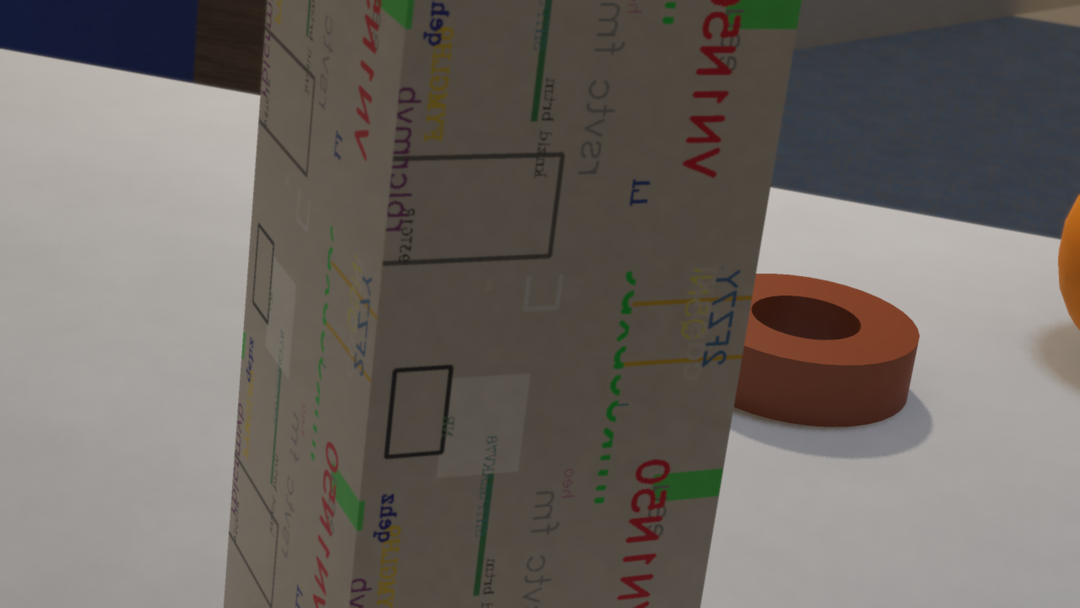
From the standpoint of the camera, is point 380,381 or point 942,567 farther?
point 942,567

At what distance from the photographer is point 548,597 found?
1.337 feet

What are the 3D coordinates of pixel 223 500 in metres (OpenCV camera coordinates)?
(-0.077, 0.048, 0.536)

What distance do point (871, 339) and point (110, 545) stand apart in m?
0.232

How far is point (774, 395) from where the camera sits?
2.015 feet

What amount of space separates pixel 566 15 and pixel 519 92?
15 millimetres

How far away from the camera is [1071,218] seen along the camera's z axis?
671 mm

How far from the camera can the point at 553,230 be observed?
376mm

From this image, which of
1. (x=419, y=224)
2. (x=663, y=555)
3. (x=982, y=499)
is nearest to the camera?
(x=419, y=224)

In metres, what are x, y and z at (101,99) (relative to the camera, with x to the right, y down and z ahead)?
(-0.160, -0.075, 0.805)

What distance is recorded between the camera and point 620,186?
1.240 ft

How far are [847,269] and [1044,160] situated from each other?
132.90 inches

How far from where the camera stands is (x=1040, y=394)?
2.150 ft

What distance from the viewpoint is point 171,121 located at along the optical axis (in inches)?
31.18

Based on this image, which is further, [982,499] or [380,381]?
[982,499]

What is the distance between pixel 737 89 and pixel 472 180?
0.050 metres

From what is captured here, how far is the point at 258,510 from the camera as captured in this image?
440mm

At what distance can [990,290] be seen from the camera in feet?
2.398

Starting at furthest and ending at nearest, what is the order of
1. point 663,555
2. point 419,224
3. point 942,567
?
point 942,567 → point 663,555 → point 419,224

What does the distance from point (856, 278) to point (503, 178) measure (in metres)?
0.376

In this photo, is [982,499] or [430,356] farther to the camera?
[982,499]

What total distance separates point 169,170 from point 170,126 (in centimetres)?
4.6

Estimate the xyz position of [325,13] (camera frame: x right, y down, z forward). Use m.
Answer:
(-0.038, -0.051, 0.387)
